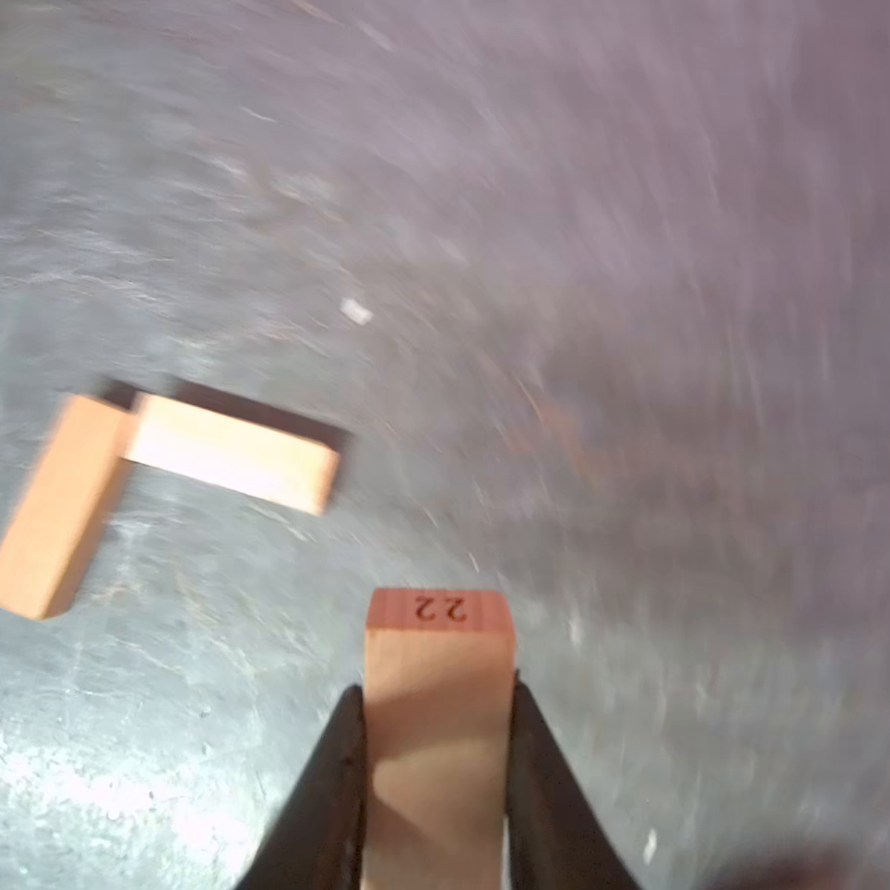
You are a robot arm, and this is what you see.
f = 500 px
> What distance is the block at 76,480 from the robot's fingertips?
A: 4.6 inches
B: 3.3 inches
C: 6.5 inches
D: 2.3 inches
C: 6.5 inches
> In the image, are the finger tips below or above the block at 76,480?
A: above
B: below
B: below
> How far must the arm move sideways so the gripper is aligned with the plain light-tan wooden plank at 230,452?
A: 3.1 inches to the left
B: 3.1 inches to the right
A: 3.1 inches to the left
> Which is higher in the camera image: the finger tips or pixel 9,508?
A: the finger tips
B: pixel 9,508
B: pixel 9,508
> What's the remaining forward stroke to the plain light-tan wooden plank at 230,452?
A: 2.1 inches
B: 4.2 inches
B: 4.2 inches
